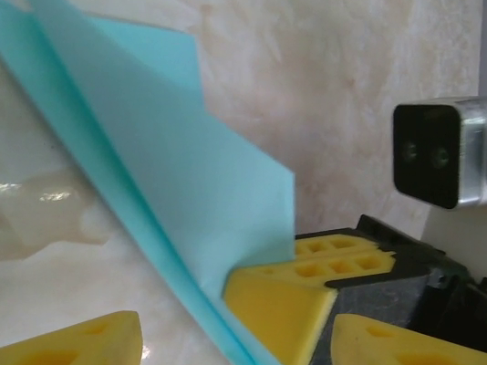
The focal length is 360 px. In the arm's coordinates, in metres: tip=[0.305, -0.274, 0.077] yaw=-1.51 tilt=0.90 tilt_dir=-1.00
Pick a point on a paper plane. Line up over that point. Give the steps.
Paper plane: at (178, 187)
Spot straight below the gripper: (115, 281)
Gap right in the picture ~ 0.008 m
Gap up in the picture ~ 0.037 m
Picture right, in the arm's axes = (cos(yaw), sin(yaw)) = (cos(-1.51), sin(-1.51)) = (0.061, -0.998)
Picture up, in the arm's axes = (-sin(yaw), cos(yaw)) = (0.998, 0.061)
Move = gap right * picture right + gap up * picture up = 0.008 * (0.061, -0.998) + 0.037 * (0.998, 0.061) = (0.037, -0.006) m
Goal = tip + move = (0.305, -0.274) + (0.037, -0.006) = (0.342, -0.280) m
Length of the move = sqrt(0.037**2 + (-0.006)**2) = 0.037 m
Already lined up (within 0.02 m)? 0.037 >= 0.02, so no
